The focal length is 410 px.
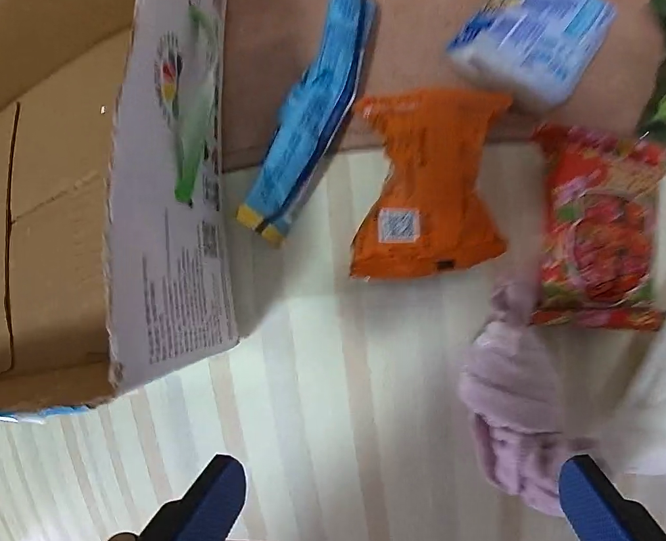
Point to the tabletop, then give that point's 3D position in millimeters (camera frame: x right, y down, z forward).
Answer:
(371, 421), at (20, 83, 211)

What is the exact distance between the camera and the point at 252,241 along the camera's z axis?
0.22m

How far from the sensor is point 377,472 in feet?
0.69

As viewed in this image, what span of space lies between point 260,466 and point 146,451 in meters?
0.09

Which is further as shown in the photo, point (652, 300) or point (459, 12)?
point (459, 12)

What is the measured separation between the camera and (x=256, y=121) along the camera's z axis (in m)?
0.23

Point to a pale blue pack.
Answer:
(535, 36)

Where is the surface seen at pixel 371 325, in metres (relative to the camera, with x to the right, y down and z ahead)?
(0.021, 0.030, 0.214)

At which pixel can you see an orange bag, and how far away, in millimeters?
(430, 190), 198 millimeters

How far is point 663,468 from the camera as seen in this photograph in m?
0.17

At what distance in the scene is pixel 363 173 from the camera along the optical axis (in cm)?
21.9

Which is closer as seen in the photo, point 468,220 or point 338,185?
point 468,220

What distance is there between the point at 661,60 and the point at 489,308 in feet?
0.79

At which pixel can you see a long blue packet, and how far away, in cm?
(311, 112), 21.4 cm

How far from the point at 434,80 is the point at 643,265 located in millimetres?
166

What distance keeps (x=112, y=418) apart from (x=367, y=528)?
0.19m

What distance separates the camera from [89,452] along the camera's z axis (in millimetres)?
239

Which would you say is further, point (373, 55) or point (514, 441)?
point (373, 55)

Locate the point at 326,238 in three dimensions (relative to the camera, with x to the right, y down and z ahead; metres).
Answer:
(-0.004, -0.018, 0.219)

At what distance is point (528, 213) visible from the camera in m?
0.20

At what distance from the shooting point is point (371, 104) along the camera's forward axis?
0.681 feet

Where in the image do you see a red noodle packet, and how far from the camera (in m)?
[601, 230], 0.189 m
